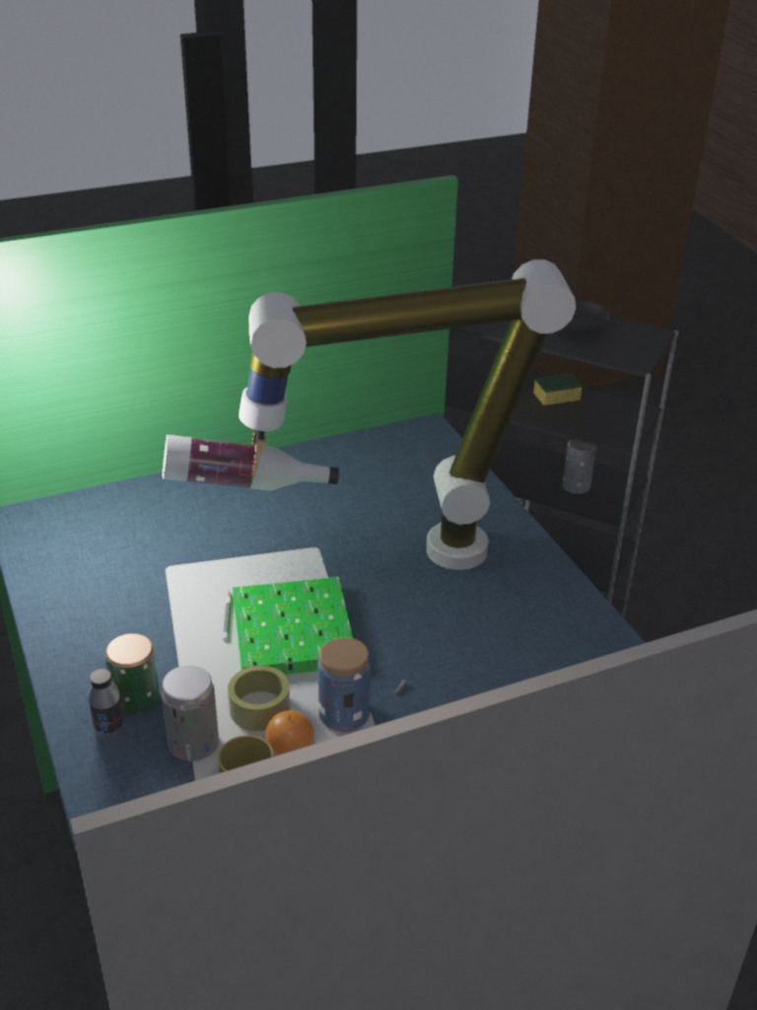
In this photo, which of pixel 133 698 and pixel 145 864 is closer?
pixel 145 864

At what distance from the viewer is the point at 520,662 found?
1939 mm

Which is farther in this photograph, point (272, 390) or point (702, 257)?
point (702, 257)

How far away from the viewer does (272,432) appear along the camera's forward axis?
243.3 cm

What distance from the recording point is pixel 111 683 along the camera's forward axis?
174.7 cm

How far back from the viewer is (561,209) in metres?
4.015

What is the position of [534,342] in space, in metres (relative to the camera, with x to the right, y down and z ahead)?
(0.255, -0.265, 1.896)

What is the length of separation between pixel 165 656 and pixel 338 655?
0.349m

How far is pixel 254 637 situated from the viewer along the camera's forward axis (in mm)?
1936

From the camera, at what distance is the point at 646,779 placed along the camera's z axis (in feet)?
4.926

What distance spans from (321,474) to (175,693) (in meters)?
0.514

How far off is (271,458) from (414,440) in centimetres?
56.7

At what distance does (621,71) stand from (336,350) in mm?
1842

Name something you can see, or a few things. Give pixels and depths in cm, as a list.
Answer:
- box (289,622): 196.7 cm
- can (133,673): 177.1 cm

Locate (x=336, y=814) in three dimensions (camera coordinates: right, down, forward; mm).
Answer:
(-46, 341, 1282)

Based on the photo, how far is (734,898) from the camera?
1.796m

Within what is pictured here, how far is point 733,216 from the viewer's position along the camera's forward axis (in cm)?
549.2

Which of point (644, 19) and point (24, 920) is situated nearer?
point (24, 920)
